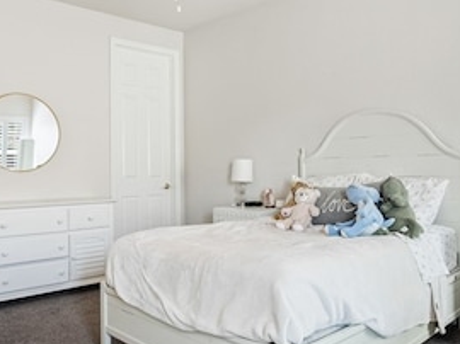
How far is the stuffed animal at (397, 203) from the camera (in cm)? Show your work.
Edges: (388, 177), (412, 238)
Real span ≈ 40.4 cm
Span in the image = √((412 − 388)² + (238 − 177)²) = 66 px
Focal length ≈ 460 px
Distance = focal length × real span ÷ span in the image = 460 × 40.4 ÷ 66 = 281.6 cm
